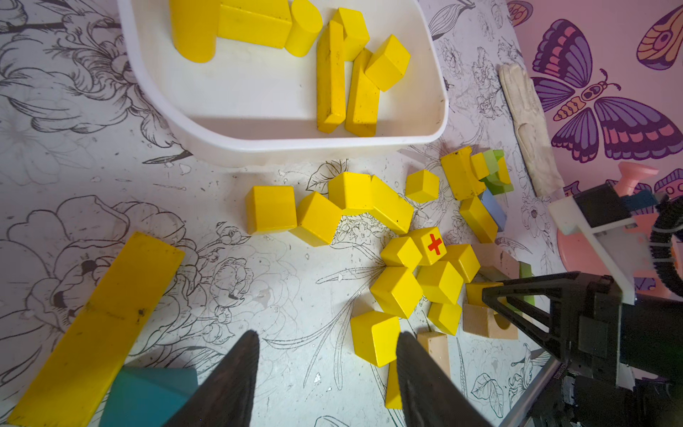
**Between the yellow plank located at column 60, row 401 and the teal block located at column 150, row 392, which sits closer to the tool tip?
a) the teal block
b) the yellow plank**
a

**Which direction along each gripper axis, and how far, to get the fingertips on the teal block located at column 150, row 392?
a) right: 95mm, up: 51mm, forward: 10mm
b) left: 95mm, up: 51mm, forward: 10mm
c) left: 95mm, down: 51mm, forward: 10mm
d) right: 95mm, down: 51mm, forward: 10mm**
c

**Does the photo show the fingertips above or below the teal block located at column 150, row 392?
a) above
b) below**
a

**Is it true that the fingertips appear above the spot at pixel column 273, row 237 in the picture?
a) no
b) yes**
a

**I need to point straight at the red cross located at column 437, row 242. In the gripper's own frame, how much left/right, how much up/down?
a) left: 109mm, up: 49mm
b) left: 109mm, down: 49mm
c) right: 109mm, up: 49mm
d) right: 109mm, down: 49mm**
d

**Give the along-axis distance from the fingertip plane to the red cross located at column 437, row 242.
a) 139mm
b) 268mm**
a

